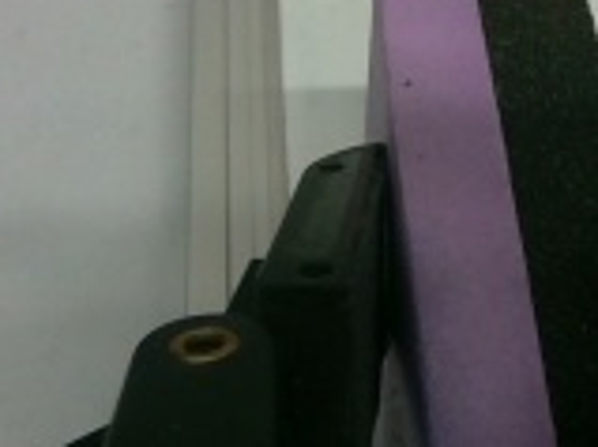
How far back is point <415, 159> relative to point <238, 400>, as seen by the camera, in inches? Reply in plain English.
Answer:
Subtracting the depth of point <238, 400> from that of point <415, 159> gives 1.1 inches.
If I'm looking through this camera, how far away is the eraser at <505, 298>, in inches? Reply in plain English.
Answer:
The photo places the eraser at <505, 298> at a depth of 3.3 inches.
Point <490, 219> is how far from the camera, in inches? Reply in plain English.
Answer:
The distance between the lens and point <490, 219> is 3.5 inches.
